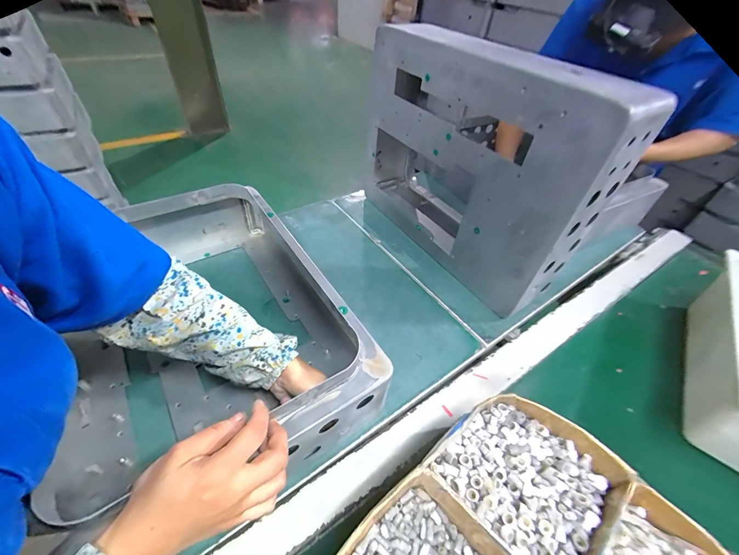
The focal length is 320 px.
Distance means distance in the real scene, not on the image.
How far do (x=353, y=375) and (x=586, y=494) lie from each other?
0.24 metres

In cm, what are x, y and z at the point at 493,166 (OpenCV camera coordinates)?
(17.5, -15.6, 45.5)

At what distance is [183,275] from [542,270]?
0.46 metres

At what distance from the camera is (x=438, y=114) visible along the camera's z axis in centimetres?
51.1

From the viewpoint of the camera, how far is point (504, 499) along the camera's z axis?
284 millimetres

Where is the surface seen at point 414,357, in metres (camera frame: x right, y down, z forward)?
(0.069, 0.123, 0.494)

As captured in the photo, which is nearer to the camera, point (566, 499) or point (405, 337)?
point (566, 499)

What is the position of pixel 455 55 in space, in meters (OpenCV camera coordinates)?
(0.113, -0.292, 0.423)

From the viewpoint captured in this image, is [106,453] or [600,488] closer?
[600,488]

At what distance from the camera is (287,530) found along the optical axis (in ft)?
1.08

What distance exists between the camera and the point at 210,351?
14.47 inches

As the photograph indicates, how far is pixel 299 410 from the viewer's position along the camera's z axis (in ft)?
1.07

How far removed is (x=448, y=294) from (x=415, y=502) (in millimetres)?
345

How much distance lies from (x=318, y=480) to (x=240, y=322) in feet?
0.66

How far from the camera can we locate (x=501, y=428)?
325mm

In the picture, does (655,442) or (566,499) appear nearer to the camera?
(566,499)

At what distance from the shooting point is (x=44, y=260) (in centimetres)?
23.0

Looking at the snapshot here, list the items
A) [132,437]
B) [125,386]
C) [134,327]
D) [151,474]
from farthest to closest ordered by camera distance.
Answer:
[125,386] > [132,437] > [134,327] > [151,474]

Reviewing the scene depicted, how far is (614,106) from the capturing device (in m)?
0.31

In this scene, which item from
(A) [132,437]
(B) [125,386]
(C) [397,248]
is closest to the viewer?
(A) [132,437]

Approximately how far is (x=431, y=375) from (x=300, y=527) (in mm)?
245

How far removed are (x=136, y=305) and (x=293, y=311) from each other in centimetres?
23.9

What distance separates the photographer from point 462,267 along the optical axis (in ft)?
1.91
